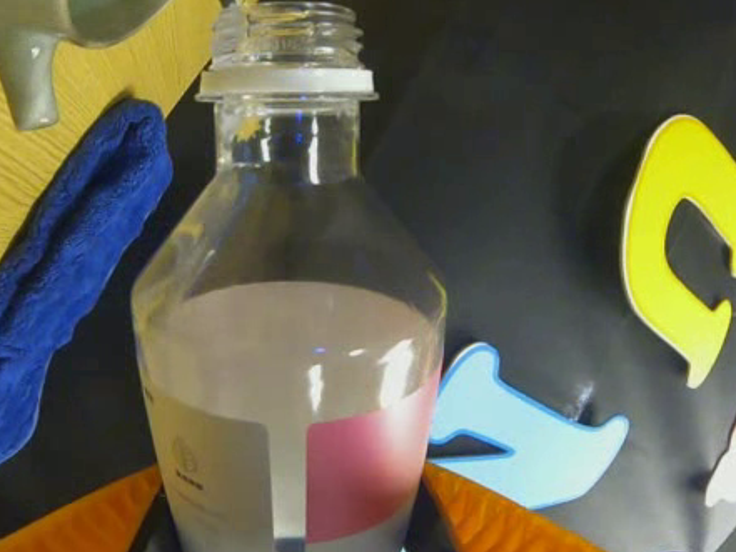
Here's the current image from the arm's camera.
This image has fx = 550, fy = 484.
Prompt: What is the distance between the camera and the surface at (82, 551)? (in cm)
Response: 8.2 cm from the camera.

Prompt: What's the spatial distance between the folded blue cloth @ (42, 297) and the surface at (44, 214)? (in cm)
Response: Around 6.6 cm.

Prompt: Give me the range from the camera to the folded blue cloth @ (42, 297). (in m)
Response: Estimated at 0.297 m.

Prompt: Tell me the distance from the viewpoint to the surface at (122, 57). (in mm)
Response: I'd estimate 275 mm.

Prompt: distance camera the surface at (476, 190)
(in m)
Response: 0.506 m from the camera.

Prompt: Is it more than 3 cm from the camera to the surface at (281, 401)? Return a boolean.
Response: true

